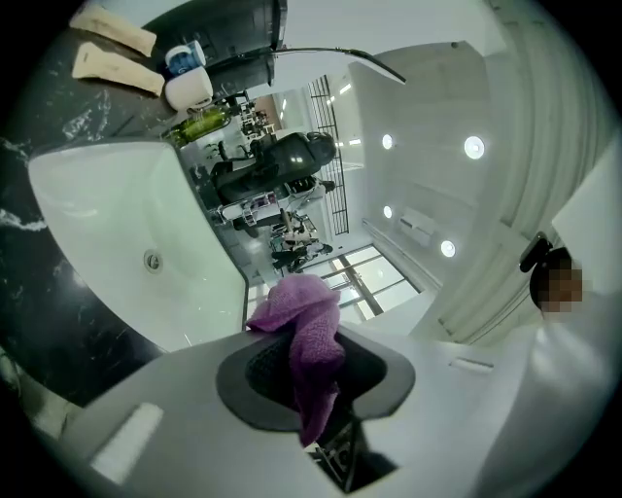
the cloth at x=306, y=330 vs the point at x=214, y=149, which is further away
The point at x=214, y=149, it's more distant.
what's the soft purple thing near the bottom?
a purple cloth or towel
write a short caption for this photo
a wide fisheye view of a bright room with a sink set in a dark marbled counter.
Estimate the camera's range to the point at x=392, y=326.
Estimated at 3.39 metres.
How far away does the point at x=243, y=195 sit from the point where this was shot?
About 0.80 metres from the camera.
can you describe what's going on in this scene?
it's a fisheye view, tilted on its side, of a bright indoor space with round ceiling lights and big windows. there's a white basin in a black marbled counter with a few items on it, and something purple is held at the bottom by the gripper. a person with a blurred face is off to the right, and the background is full of dark equipment and furniture.
What distance separates the cloth at x=306, y=330 from the point at x=244, y=160?
approx 1.07 metres
